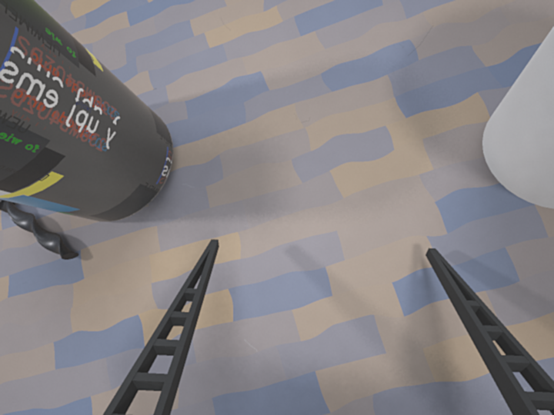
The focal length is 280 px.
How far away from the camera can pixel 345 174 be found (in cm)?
14.3

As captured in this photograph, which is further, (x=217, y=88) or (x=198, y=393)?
(x=217, y=88)

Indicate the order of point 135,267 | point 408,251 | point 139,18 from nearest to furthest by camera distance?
point 408,251, point 135,267, point 139,18

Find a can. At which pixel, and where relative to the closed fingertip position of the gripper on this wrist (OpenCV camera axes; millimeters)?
(72,125), offset (-93, -47, -22)

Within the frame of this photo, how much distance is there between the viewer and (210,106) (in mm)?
168

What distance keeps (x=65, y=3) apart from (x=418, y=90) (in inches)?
10.46

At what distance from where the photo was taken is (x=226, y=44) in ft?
0.58

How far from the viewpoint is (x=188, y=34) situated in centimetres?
18.4

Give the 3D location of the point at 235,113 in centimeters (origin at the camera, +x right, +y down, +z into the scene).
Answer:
(-2.4, -5.6, 16.3)

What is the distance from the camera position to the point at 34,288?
0.525ft

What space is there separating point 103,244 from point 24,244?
0.181ft

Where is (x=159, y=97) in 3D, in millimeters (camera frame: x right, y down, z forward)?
(-75, -70, 176)

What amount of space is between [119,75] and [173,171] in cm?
8.6

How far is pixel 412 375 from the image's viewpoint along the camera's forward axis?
11.8 cm

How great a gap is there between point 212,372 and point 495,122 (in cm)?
17.3

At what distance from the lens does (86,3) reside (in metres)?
0.21

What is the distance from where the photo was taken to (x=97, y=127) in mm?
108

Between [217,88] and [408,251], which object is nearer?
[408,251]
